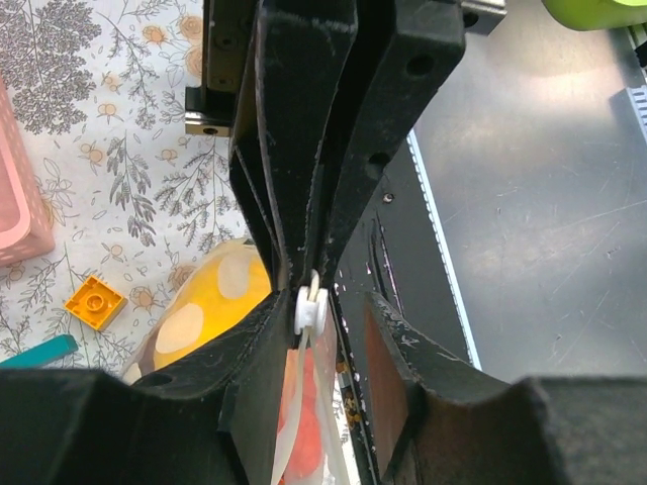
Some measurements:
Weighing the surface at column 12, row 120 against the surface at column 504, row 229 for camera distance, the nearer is the surface at column 12, row 120.
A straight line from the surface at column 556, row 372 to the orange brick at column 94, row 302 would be 44.8 cm long.
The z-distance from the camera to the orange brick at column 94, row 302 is 35.2 cm.
